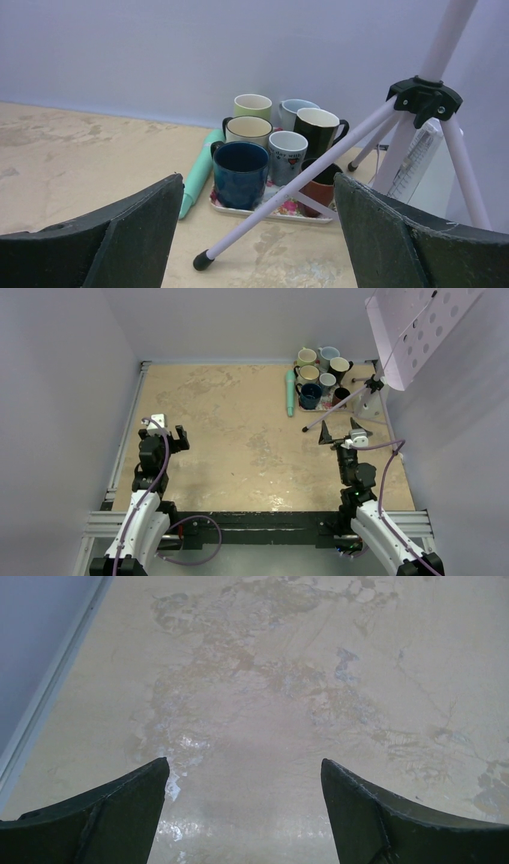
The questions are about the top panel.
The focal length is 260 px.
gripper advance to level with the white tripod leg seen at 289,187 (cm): 8.5
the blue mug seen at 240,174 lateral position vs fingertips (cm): 2.5 left
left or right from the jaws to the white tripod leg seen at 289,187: right
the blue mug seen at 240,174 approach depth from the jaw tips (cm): 15.0
